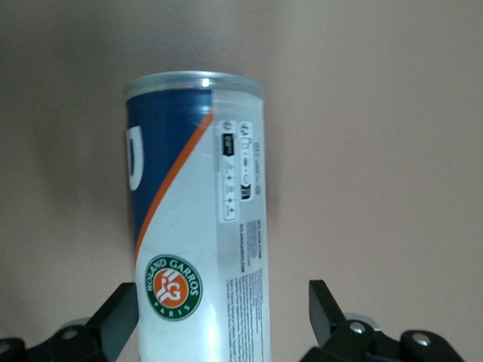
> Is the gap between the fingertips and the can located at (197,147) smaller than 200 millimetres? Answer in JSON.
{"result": true}
